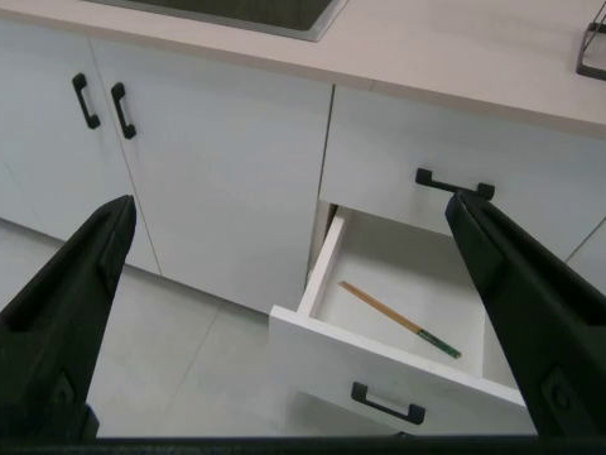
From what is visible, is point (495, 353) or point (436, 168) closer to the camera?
point (436, 168)

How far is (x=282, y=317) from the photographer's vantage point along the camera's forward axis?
1.781ft

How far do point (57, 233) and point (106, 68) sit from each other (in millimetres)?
620

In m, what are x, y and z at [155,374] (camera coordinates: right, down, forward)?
(-0.361, 0.362, 0.973)

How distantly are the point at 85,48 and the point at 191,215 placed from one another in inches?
13.69

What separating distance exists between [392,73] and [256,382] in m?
0.767

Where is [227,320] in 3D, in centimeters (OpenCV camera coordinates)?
(-20.1, 24.8, 107.5)

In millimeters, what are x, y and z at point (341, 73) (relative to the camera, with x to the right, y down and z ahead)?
(46, -188, 514)

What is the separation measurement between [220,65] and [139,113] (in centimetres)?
19.7

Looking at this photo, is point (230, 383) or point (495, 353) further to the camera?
point (230, 383)

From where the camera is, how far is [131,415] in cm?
91.2

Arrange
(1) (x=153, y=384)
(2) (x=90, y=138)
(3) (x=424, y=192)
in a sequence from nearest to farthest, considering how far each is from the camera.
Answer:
(3) (x=424, y=192), (2) (x=90, y=138), (1) (x=153, y=384)

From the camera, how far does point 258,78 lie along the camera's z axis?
1.859 feet

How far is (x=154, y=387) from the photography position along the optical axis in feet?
3.131

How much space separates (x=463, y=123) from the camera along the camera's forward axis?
53.3cm

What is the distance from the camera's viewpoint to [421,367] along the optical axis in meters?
0.520

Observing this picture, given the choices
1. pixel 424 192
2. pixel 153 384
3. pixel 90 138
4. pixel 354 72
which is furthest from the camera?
pixel 153 384

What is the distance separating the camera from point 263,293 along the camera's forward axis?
0.946 meters

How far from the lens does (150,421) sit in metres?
0.909

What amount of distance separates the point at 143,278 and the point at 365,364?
79.0 centimetres

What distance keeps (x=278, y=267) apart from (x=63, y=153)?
0.507m

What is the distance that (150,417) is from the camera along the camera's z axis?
913 millimetres

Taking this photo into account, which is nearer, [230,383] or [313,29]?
[313,29]
